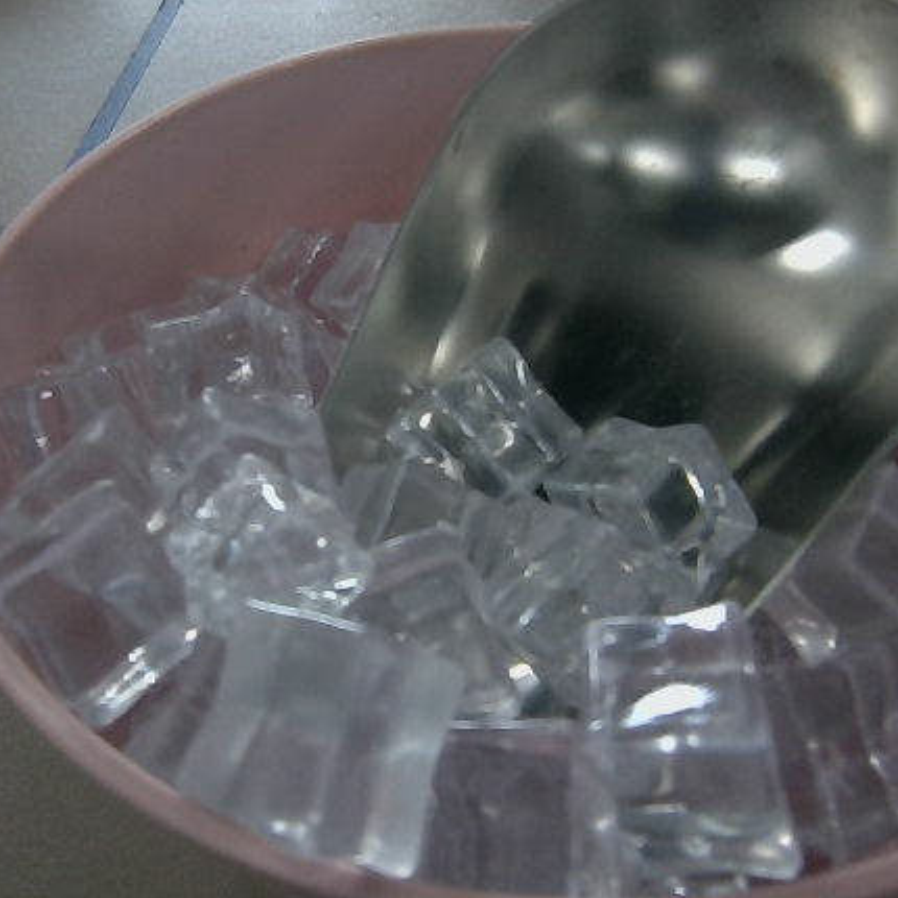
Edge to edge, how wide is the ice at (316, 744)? Roughly 3.2cm
